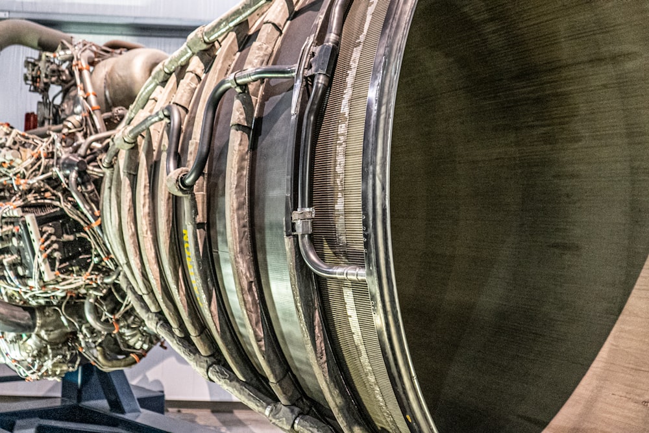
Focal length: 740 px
What's the bent pipe elbow seen at <95, 316>'s width, in feet? Return JSON.
=> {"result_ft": 0.2}
depth check: the bent pipe elbow seen at <95, 316> vs the curved metal pipe seen at <214, 106>, which is farther
Return JSON.
=> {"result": "bent pipe elbow"}
The curved metal pipe seen at <214, 106> less wide than 0.08 ft? Return JSON.
=> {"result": false}
If I drew a straight line from the bent pipe elbow seen at <95, 316> to the curved metal pipe seen at <214, 106>, how long would it be, in feet? Return JSON.
=> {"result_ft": 6.1}
